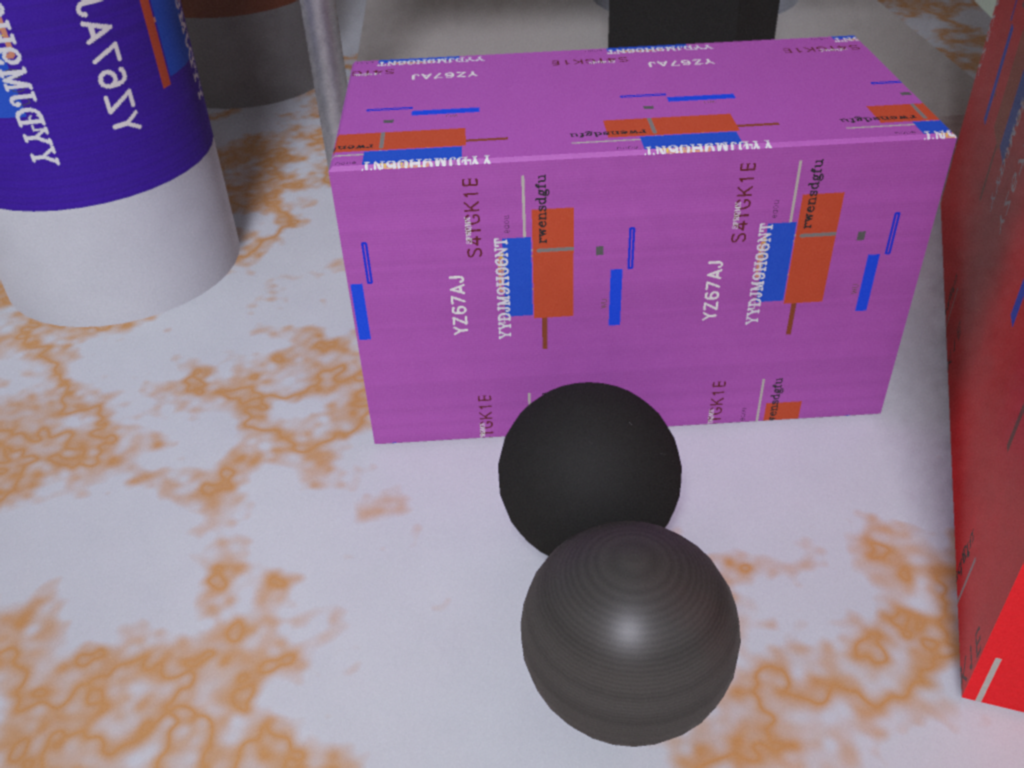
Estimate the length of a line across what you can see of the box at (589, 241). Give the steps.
Physical span ≈ 13.2 cm
Edges: (343, 254), (932, 223)
Span in pixels = √((932 − 343)² + (254 − 223)²) = 590 px
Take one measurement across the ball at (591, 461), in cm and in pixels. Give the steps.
Physical span ≈ 3.8 cm
Edges: (499, 484), (675, 441)
Span in pixels = √((675 − 499)² + (484 − 441)²) = 181 px
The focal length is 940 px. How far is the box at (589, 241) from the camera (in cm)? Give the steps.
Distance from the camera = focal length × physical span / span in pixels = 940 × 13.2 / 590 = 21.0 cm
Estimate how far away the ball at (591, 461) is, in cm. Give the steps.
Distance from the camera = focal length × physical span / span in pixels = 940 × 3.8 / 181 = 19.7 cm
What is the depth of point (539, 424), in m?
0.193
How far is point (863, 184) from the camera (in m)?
0.204
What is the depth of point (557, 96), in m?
0.221
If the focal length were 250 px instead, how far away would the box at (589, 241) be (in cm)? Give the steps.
Distance from the camera = focal length × physical span / span in pixels = 250 × 13.2 / 590 = 5.6 cm
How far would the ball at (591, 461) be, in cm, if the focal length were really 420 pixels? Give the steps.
Distance from the camera = focal length × physical span / span in pixels = 420 × 3.8 / 181 = 8.8 cm
